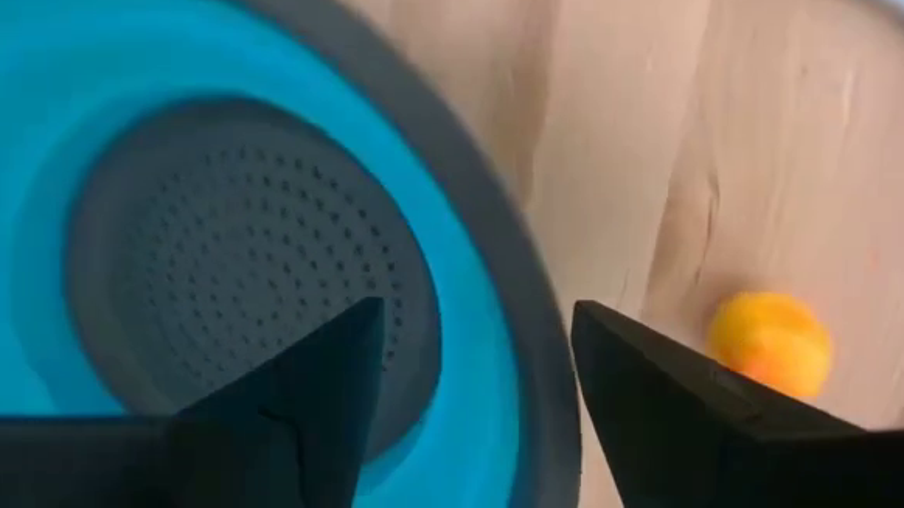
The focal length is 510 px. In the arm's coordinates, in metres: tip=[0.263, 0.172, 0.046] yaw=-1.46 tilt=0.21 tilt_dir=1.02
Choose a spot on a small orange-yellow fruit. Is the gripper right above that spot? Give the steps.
Small orange-yellow fruit: pixel (769, 342)
Where the gripper would land: (503, 249)
Gap right in the image ≈ 0.074 m
Gap up in the image ≈ -0.017 m
Image right, in the arm's axes = (cos(yaw), sin(yaw)) = (cos(-1.46), sin(-1.46)) = (0.111, -0.994)
Image up, in the arm's axes = (-sin(yaw), cos(yaw)) = (0.994, 0.111)
Move = gap right · image right + gap up · image up = 0.074 · (0.111, -0.994) + (-0.017) · (0.994, 0.111) = (-0.009, -0.075) m
Goal = tip + move = (0.263, 0.172) + (-0.009, -0.075) = (0.254, 0.097) m
Length of the move = √((-0.009)² + (-0.075)²) = 0.076 m
Lined up (within 0.02 m)? 0.076 ≥ 0.02, so no
